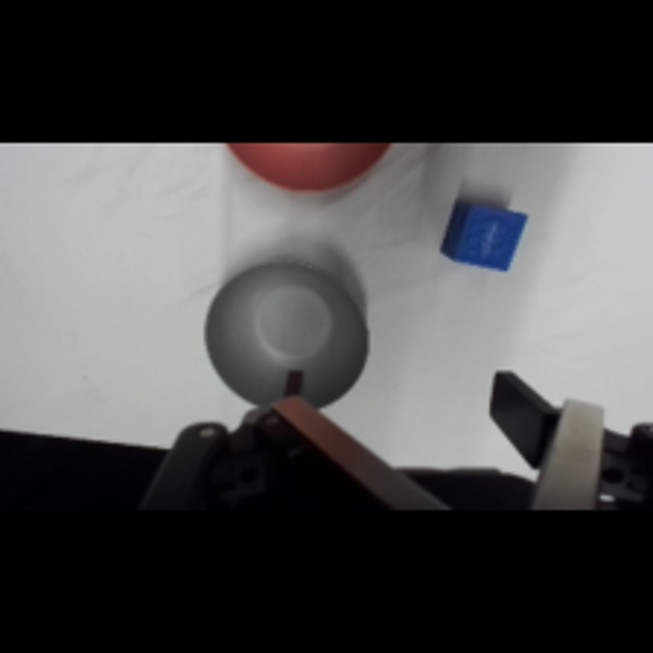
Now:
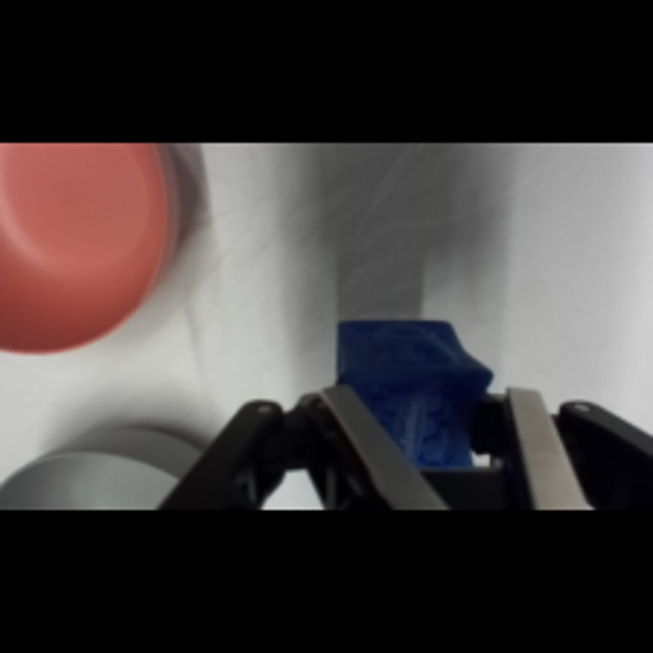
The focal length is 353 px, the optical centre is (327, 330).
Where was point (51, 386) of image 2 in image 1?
[249, 228]
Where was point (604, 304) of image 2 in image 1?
[613, 239]
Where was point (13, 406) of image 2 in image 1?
[217, 238]
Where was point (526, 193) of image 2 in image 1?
[586, 158]
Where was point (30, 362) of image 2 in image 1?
[241, 209]
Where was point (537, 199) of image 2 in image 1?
[592, 163]
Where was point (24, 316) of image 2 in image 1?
[272, 170]
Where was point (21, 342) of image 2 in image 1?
[279, 183]
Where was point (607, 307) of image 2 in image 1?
[614, 241]
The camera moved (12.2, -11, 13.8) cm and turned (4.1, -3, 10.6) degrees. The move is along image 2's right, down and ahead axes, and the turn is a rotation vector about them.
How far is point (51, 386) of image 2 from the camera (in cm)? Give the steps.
Same point in image 1: (249, 228)
Lens distortion: small
Without the rotation = (249, 228) rotated by (-4.1, 3, -10.6) degrees = (255, 270)
Shift in x = 255 - 51 = 204 px
Pixels from centre = 255 - 327 = -72 px
Depth = (focal length * move right - pixels from centre * move ahead) / shift = (353 * 12.2 - (-72) * 13.8) / 204 = (4306.6 - (-993.6)) / 204 = 5300.2 / 204 = 26.0 cm
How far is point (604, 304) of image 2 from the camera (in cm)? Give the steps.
Same point in image 1: (613, 239)
Lens distortion: small
Without the rotation = (613, 239) rotated by (-4.1, 3, -10.6) degrees = (618, 209)
Shift in y = 209 - 304 = -95 px
Pixels from centre = 209 - 330 = -121 px
Depth = (focal length * move down - pixels from centre * move ahead) / shift = (353 * (-11) - (-121) * 13.8) / (-95) = (-3883 - (-1669.8)) / (-95) = -2213.2 / (-95) = 23.3 cm
